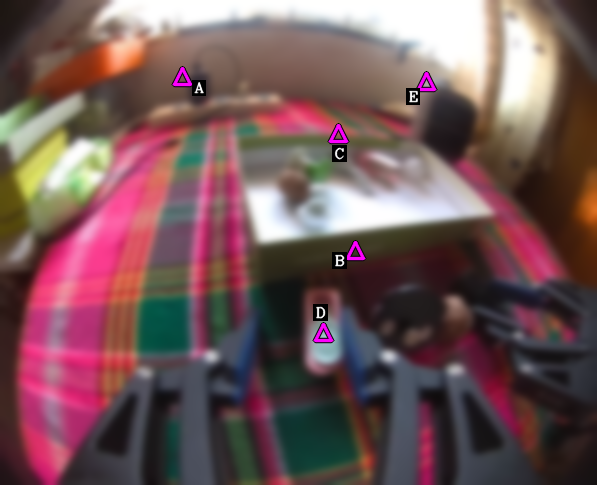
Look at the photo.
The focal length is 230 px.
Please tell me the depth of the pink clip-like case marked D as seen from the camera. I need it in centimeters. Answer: 10.4 centimeters.
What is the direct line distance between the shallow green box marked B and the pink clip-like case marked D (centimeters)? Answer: Somewhere around 5.8 centimeters.
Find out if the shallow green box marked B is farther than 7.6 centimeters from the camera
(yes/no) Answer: Yes
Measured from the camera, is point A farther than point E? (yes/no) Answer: No
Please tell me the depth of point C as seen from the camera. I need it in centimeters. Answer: Roughly 32.5 centimeters from the viewpoint.
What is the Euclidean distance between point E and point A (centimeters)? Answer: Estimated: 66.8 centimeters.
